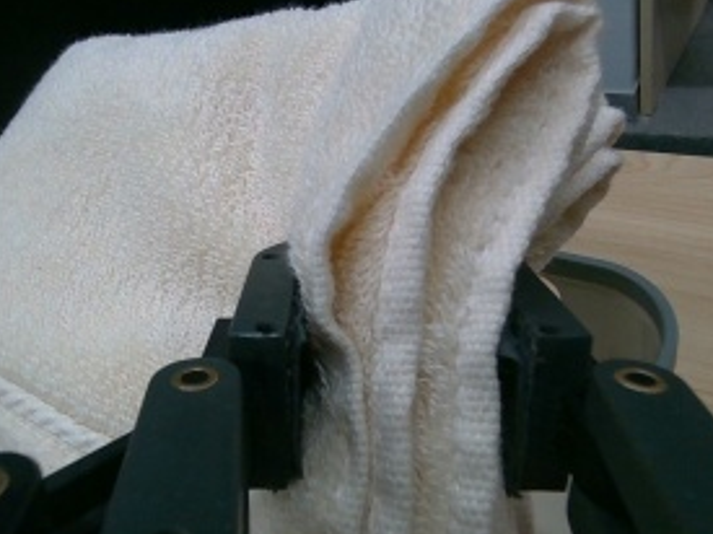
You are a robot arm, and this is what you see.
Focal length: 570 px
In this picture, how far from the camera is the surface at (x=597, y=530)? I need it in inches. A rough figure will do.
Depth: 3 inches.

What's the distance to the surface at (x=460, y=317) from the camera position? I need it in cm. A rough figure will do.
I'd say 8 centimeters.

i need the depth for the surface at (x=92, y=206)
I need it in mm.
The surface at (x=92, y=206) sits about 120 millimeters away.

